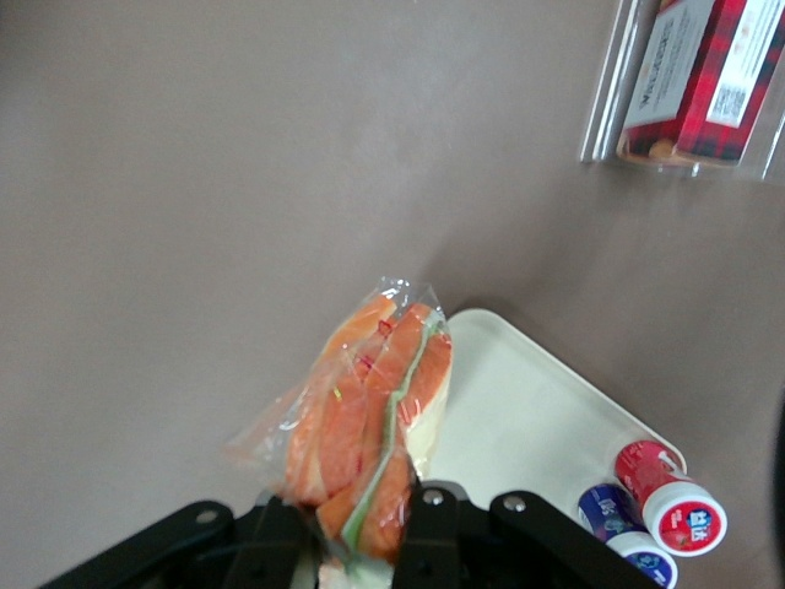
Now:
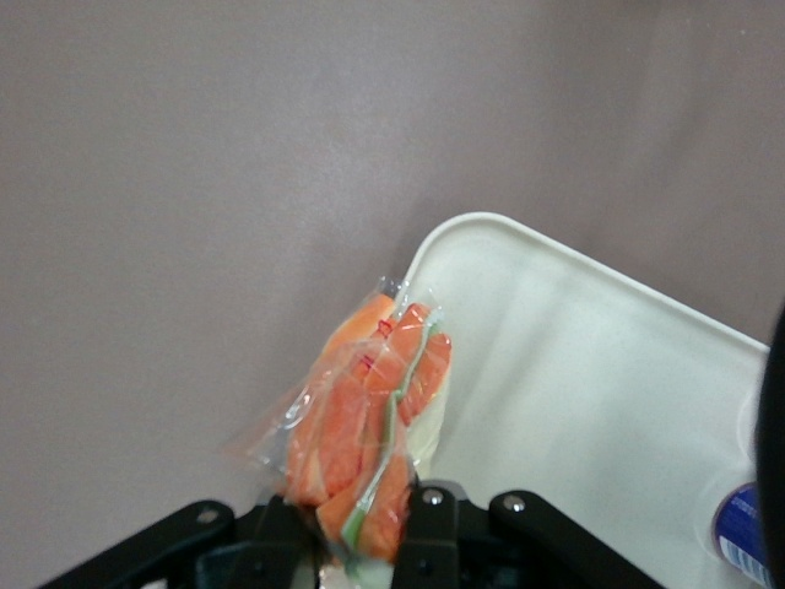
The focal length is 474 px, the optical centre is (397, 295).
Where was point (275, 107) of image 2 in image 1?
[382, 224]
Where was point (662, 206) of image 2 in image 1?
[594, 322]
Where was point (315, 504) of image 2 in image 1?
on the gripper
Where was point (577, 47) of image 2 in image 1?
[565, 222]
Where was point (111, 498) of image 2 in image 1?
[253, 410]
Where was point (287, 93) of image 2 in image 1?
[390, 218]
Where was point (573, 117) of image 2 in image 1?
[553, 261]
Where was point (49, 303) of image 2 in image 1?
[240, 304]
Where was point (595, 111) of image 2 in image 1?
[567, 260]
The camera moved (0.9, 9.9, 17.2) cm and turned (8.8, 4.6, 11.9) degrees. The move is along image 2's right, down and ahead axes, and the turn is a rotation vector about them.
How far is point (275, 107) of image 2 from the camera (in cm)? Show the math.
Same point in image 1: (382, 224)
Lens distortion: small
With the camera's turn undone = (382, 224) rotated by (-8.8, -4.6, -11.9) degrees = (337, 305)
Parallax in y = 305 − 107 = 198 px
Pixels from centre = 305 − 295 = 10 px
Depth = (focal length × move down − pixels from centre × move ahead) ÷ parallax = (474 × 9.9 − 10 × 17.2) ÷ 198 = (4692.6 − 172) ÷ 198 = 4520.6 ÷ 198 = 22.8 cm
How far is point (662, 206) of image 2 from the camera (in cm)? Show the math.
Same point in image 1: (594, 322)
Lens distortion: small
With the camera's turn undone = (594, 322) rotated by (-8.8, -4.6, -11.9) degrees = (562, 357)
Parallax in y = 357 − 206 = 151 px
Pixels from centre = 357 − 295 = 62 px
Depth = (focal length × move down − pixels from centre × move ahead) ÷ parallax = (474 × 9.9 − 62 × 17.2) ÷ 151 = (4692.6 − 1066.4) ÷ 151 = 3626.2 ÷ 151 = 24.0 cm
